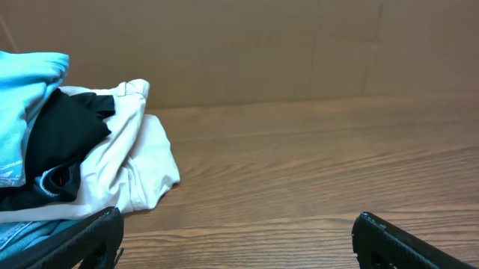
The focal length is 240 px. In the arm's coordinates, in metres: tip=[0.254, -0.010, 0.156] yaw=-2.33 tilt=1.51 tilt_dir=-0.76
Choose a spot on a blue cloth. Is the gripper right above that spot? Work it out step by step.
Blue cloth: at (32, 71)
Spot straight below the gripper: below the picture
Gap right in the picture ≈ -0.268 m
Gap up in the picture ≈ 0.243 m
Picture right, in the arm's axes = (cos(yaw), sin(yaw)) = (cos(-2.33), sin(-2.33)) = (-0.688, -0.725)
Picture up, in the arm's axes = (-sin(yaw), cos(yaw)) = (0.725, -0.688)
Move = gap right · picture right + gap up · picture up = -0.268 · (-0.688, -0.725) + 0.243 · (0.725, -0.688) = (0.361, 0.027) m
New position = tip + move = (0.254, -0.010) + (0.361, 0.027) = (0.615, 0.017) m
Length of the move = √(0.361² + 0.027²) = 0.362 m
Lined up (within 0.02 m)? 0.362 ≥ 0.02, so no
